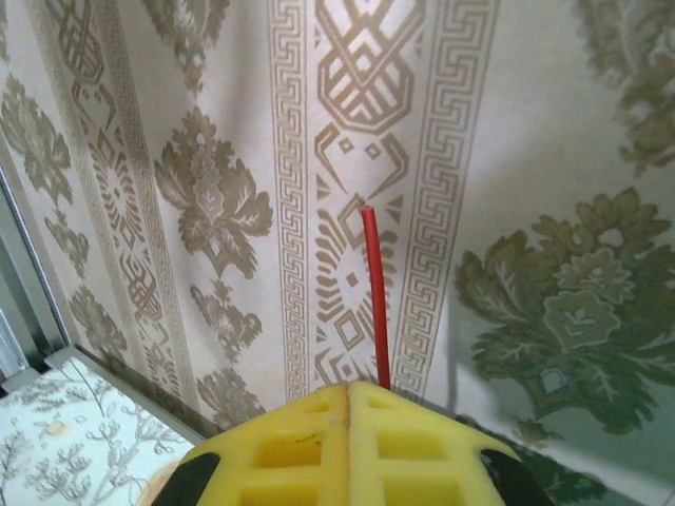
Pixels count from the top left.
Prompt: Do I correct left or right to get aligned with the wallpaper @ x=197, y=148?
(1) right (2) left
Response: 2

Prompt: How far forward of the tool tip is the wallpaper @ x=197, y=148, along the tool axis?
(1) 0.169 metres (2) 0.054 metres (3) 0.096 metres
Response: 3

